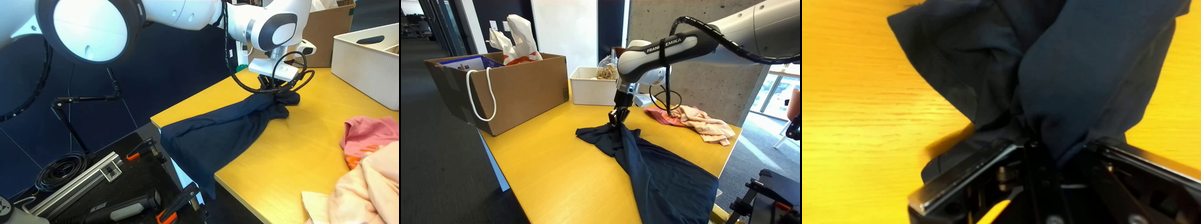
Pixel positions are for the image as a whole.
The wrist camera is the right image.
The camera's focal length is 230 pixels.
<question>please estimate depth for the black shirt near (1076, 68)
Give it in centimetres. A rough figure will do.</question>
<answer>The black shirt near (1076, 68) sits about 14 cm away.</answer>
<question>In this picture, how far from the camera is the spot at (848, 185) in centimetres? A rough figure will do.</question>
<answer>The spot at (848, 185) sits about 19 cm away.</answer>
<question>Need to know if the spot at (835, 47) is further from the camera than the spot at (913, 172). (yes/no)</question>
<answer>No</answer>
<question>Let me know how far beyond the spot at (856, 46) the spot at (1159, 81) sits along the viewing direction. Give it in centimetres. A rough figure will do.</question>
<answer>It's 6 cm farther away.</answer>
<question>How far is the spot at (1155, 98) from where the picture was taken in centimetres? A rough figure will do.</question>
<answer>Depth: 22 cm.</answer>
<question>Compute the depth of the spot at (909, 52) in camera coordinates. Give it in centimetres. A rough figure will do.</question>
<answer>About 15 cm.</answer>
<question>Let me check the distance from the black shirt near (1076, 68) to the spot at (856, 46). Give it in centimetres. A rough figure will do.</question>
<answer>~14 cm</answer>
